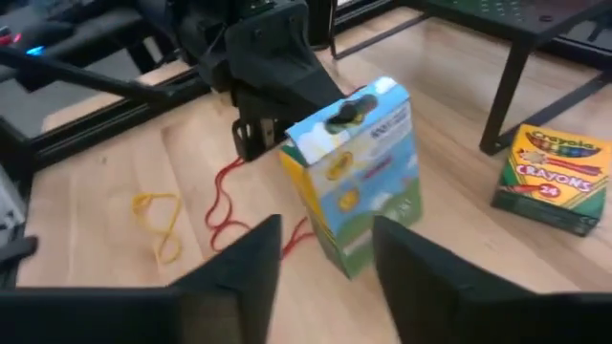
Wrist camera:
the yellow crayon box @ 553,181 z-depth (m): 0.265
the yellow crayon box @ 553,181 lateral offset from jaws (m; count right as positive): +0.205
